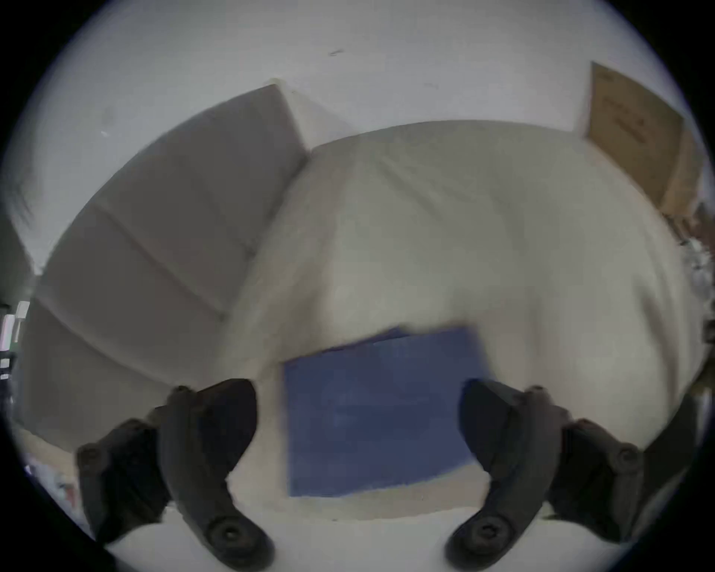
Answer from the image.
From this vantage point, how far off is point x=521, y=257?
The z-distance from the camera to point x=521, y=257 is 278 millimetres.
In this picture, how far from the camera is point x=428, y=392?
In camera coordinates, point x=428, y=392 has a depth of 211 millimetres.
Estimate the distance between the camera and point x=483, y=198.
The camera is separated from point x=483, y=198 by 363 millimetres.
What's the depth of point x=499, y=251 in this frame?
The image puts point x=499, y=251 at a depth of 293 millimetres.
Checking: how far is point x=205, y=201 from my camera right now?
Relative to the camera, point x=205, y=201 sits at a depth of 362 millimetres.
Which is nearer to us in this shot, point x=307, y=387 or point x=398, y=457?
Of the two, point x=307, y=387 and point x=398, y=457, the one nearest the camera is point x=398, y=457.
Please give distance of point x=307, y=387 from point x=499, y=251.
The distance separating point x=307, y=387 and point x=499, y=251 is roughly 352 millimetres.
